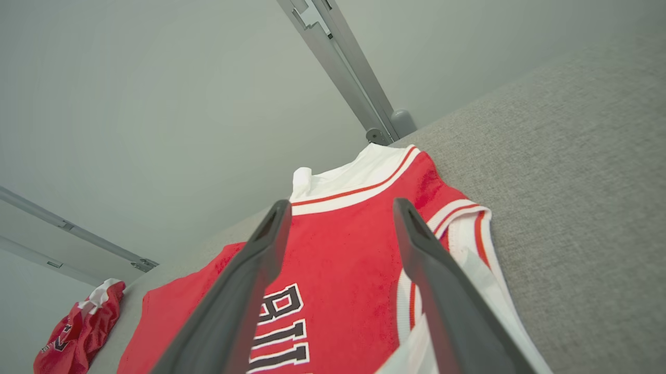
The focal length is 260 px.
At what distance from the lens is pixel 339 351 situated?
0.153 meters

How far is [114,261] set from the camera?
2.957 ft

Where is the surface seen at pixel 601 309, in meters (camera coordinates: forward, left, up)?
(0.105, -0.118, -0.054)

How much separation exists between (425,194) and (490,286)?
7.7 cm

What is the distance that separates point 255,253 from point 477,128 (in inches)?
8.70

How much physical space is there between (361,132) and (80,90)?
601 mm

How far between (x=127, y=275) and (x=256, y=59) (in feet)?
3.107

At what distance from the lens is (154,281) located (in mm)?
421

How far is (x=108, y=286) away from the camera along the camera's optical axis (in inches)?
17.17

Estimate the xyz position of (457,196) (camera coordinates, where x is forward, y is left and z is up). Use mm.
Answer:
(178, -87, -7)

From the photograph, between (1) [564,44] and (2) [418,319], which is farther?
(1) [564,44]

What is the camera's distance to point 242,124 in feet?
1.855

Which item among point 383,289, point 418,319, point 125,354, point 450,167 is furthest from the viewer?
point 125,354

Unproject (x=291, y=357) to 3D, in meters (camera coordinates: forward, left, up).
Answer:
(0.169, 0.027, -0.114)

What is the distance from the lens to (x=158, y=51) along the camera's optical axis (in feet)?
1.514

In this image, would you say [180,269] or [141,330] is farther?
[180,269]

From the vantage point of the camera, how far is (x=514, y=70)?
47.3cm

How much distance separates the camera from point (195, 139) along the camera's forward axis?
0.592 metres

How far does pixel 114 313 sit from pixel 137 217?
1.548 ft

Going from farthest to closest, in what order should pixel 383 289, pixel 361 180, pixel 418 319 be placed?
pixel 361 180, pixel 383 289, pixel 418 319

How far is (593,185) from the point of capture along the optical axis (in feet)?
0.454

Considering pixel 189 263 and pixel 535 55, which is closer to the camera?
pixel 189 263

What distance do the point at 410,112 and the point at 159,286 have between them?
55.9 cm
